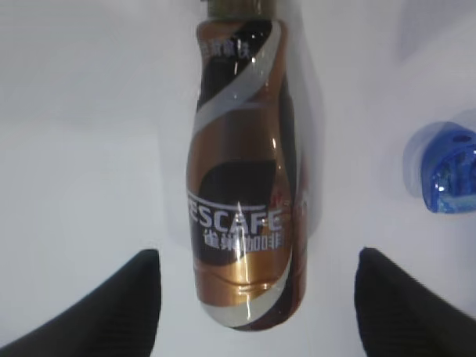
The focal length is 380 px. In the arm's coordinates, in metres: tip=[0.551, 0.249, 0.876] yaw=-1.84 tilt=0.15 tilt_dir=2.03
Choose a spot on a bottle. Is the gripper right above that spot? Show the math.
Bottle: pixel (246, 176)
Spot straight below the gripper: (269, 207)
Error right in the image ≈ -0.010 m
Error up in the image ≈ 0.013 m
Image right, in the arm's axes = (cos(yaw), sin(yaw)) = (cos(-1.84), sin(-1.84)) = (-0.266, -0.964)
Image up, in the arm's axes = (-sin(yaw), cos(yaw)) = (0.964, -0.266)
Move = error right × image right + error up × image up = -0.010 × (-0.266, -0.964) + 0.013 × (0.964, -0.266) = (0.015, 0.006) m
Goal = tip + move = (0.551, 0.249) + (0.015, 0.006) = (0.566, 0.255) m
Distance to move = √(0.015² + 0.006²) = 0.016 m
Lined up (within 0.02 m)? 0.016 < 0.02, so yes
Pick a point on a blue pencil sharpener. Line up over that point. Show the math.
Blue pencil sharpener: pixel (462, 164)
Spot straight below the gripper: (269, 207)
Error right in the image ≈ 0.088 m
Error up in the image ≈ 0.006 m
Image right, in the arm's axes = (cos(yaw), sin(yaw)) = (cos(-1.84), sin(-1.84)) = (-0.266, -0.964)
Image up, in the arm's axes = (-sin(yaw), cos(yaw)) = (0.964, -0.266)
Move = error right × image right + error up × image up = 0.088 × (-0.266, -0.964) + 0.006 × (0.964, -0.266) = (-0.018, -0.086) m
Goal = tip + move = (0.551, 0.249) + (-0.018, -0.086) = (0.533, 0.163) m
Distance to move = √((-0.018)² + (-0.086)²) = 0.088 m
Lined up to begin with (within 0.02 m)? 0.088 ≥ 0.02, so no
